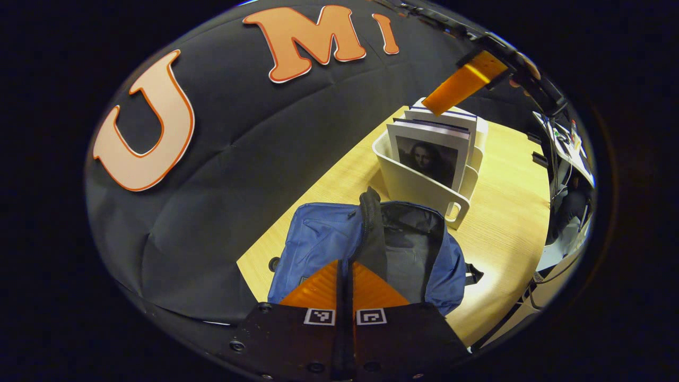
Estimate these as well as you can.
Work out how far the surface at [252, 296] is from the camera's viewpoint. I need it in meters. Around 0.461 meters.
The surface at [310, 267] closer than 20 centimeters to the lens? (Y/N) N
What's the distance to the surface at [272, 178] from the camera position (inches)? 18.1 inches from the camera.
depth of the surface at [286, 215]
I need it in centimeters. The depth is 56.5 centimeters.
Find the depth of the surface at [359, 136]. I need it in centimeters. Roughly 64.8 centimeters.
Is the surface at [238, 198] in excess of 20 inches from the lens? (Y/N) N
